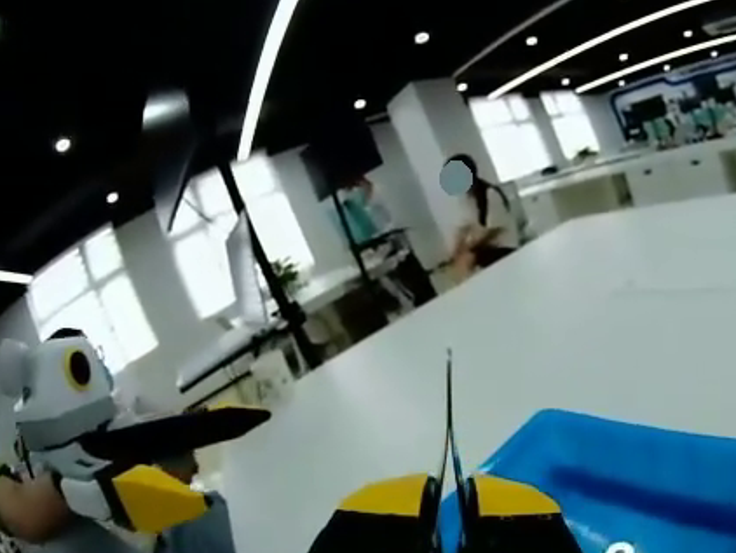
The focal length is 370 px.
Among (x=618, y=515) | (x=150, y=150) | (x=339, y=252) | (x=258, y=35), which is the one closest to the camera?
(x=618, y=515)

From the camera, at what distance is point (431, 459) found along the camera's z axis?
11.96 inches

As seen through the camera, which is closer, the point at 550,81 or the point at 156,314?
the point at 156,314

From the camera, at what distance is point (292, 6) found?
174.4 cm

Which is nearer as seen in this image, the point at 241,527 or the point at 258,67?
the point at 241,527

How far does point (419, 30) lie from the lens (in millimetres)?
2990

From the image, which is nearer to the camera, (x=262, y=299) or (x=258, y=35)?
(x=262, y=299)

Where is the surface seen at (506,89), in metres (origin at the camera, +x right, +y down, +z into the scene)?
(1.961, -2.895, 4.817)

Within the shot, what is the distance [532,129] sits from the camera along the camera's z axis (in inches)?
200.67

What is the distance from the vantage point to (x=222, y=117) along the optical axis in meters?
3.26

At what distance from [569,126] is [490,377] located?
589.8cm

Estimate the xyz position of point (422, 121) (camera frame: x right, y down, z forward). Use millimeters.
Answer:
(557, -1765, 3894)

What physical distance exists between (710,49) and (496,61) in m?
3.29

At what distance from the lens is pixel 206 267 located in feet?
13.03

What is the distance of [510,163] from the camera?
16.168 feet

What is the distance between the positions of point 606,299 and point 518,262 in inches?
16.16

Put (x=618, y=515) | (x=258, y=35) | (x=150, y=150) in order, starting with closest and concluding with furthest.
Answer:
1. (x=618, y=515)
2. (x=150, y=150)
3. (x=258, y=35)

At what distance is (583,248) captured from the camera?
708 mm

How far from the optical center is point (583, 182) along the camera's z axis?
115.72 inches

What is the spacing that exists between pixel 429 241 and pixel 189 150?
13.872 feet

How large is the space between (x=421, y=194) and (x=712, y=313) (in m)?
4.62

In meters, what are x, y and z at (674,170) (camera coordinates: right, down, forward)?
(1.989, -0.773, 1.763)

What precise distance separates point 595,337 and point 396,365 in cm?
30.4
